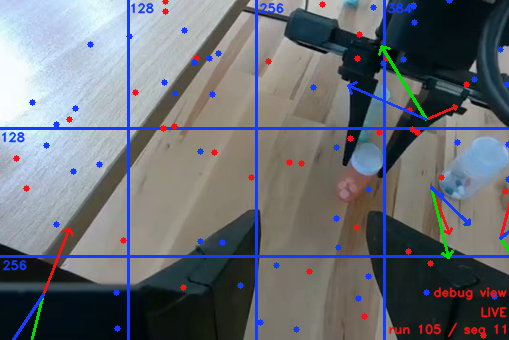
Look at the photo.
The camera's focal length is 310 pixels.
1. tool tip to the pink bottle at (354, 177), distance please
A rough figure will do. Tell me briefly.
approx 16 cm
